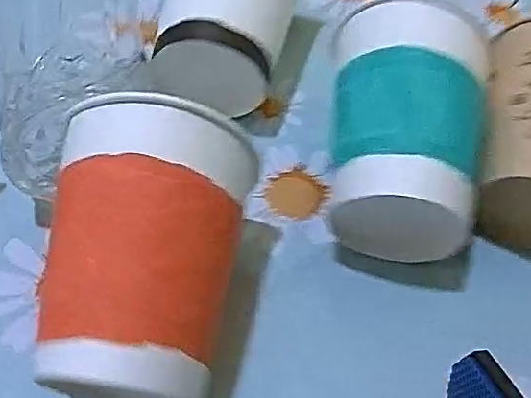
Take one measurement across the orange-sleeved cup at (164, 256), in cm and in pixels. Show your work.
Actual size: about 5.9 cm
Edges: (52, 231), (232, 271)
Apparent size = sqrt((232 - 52)^2 + (271 - 231)^2) = 184 px
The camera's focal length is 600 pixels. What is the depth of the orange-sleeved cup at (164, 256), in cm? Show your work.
Depth = focal length * actual size / apparent size = 600 * 5.9 / 184 = 19.2 cm
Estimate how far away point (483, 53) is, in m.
0.23
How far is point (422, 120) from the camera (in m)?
0.20
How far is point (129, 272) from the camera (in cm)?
17.0
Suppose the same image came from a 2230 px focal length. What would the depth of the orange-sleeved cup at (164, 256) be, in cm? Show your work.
Depth = focal length * actual size / apparent size = 2230 * 5.9 / 184 = 71.5 cm
